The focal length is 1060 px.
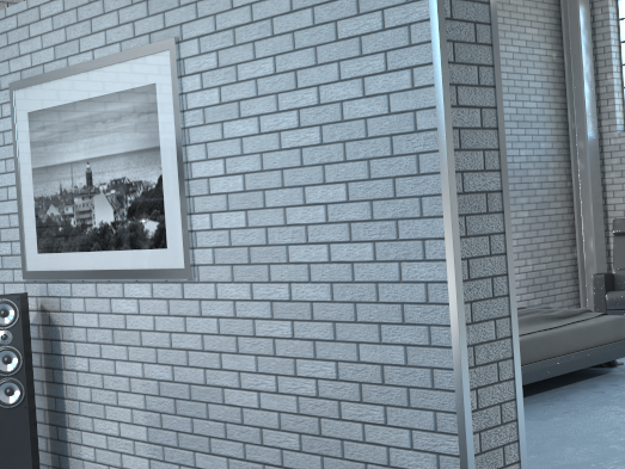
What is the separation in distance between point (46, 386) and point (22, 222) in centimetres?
84

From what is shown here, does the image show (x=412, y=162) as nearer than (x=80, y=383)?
Yes

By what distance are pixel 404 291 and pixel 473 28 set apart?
92 cm

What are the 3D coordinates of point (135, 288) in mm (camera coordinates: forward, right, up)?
(4869, -784, -240)

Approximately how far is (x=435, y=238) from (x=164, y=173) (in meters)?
1.56

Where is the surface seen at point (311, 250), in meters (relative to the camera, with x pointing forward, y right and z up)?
(3.95, 0.00, -0.06)

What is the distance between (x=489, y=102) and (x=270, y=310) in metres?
1.22

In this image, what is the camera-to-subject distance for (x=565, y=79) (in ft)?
37.1

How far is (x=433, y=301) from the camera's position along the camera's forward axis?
3.50 meters

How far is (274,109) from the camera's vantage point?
13.3ft

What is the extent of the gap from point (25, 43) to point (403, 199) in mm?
2720

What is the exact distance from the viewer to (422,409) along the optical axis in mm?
3569

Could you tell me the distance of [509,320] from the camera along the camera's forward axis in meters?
3.60

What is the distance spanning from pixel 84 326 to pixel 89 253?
0.37 meters

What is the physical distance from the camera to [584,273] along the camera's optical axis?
1137cm

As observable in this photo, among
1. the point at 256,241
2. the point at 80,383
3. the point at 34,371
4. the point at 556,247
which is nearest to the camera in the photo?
the point at 256,241

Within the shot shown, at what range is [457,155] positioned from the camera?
344 cm

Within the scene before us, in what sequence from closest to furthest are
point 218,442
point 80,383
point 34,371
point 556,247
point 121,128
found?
point 218,442
point 121,128
point 80,383
point 34,371
point 556,247

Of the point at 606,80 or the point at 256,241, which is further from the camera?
the point at 606,80

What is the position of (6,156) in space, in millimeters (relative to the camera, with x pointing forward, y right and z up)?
(5721, -1579, 406)

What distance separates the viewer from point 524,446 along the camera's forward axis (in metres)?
3.62

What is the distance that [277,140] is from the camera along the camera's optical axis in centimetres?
405

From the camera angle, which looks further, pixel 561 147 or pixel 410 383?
pixel 561 147
